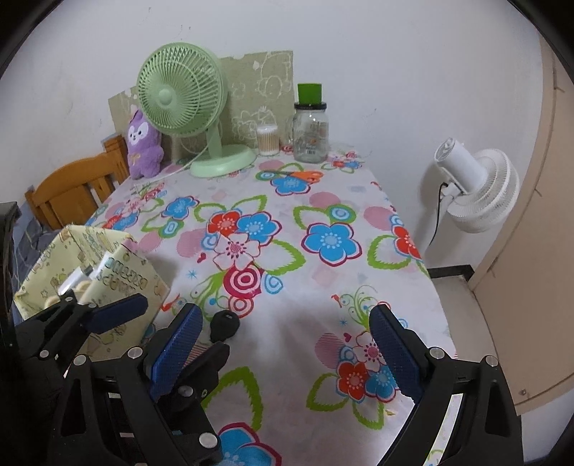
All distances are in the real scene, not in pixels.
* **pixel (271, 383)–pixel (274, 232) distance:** 20.5 cm.
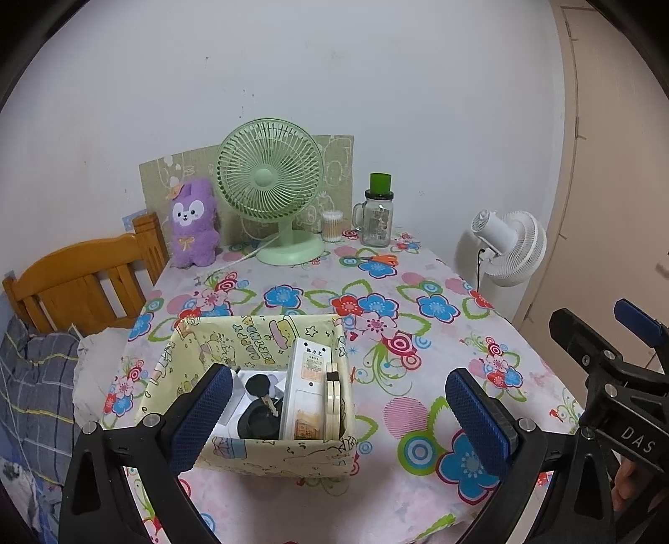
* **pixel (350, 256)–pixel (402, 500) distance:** 51.4 cm.
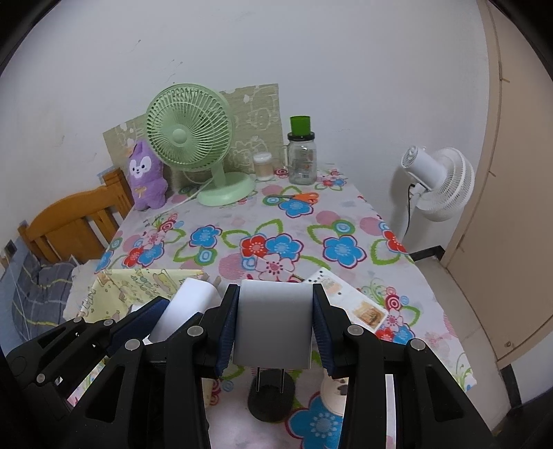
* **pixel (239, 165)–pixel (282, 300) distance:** 62.7 cm.
